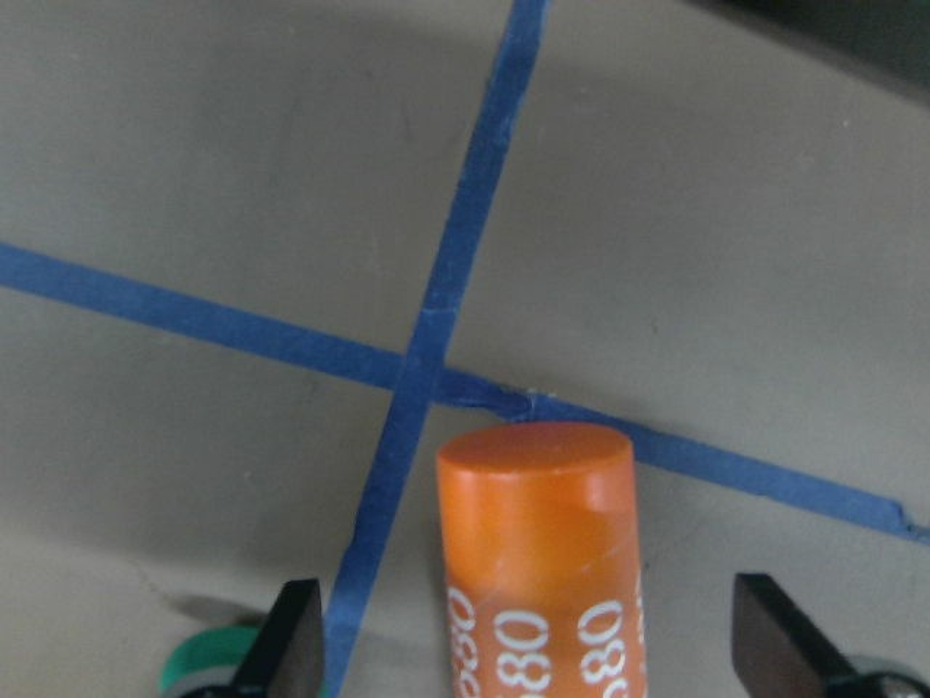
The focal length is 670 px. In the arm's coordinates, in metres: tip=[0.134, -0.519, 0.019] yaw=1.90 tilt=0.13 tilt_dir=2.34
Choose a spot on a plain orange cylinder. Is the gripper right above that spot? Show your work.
Plain orange cylinder: at (538, 498)
Going straight down, the gripper lands at: (521, 593)
Offset right in the picture ≈ 0.000 m
Offset up in the picture ≈ 0.028 m
Picture right, in the arm's axes = (cos(yaw), sin(yaw)) = (cos(1.90), sin(1.90)) = (-0.323, 0.946)
Picture up, in the arm's axes = (-sin(yaw), cos(yaw)) = (-0.946, -0.323)
Move = offset right × picture right + offset up × picture up = 0.000 × (-0.323, 0.946) + 0.028 × (-0.946, -0.323) = (-0.026, -0.009) m
New position = tip + move = (0.134, -0.519) + (-0.026, -0.009) = (0.108, -0.528) m
Length of the move = √((-0.026)² + (-0.009)²) = 0.028 m
Lined up (within 0.02 m)? 0.028 ≥ 0.02, so no
